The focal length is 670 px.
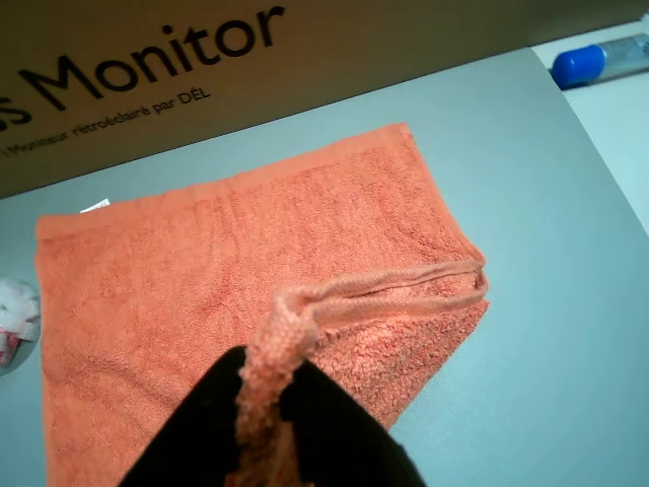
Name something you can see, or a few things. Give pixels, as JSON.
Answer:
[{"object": "blanket", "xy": [184, 264]}]

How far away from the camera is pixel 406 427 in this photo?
0.785 ft
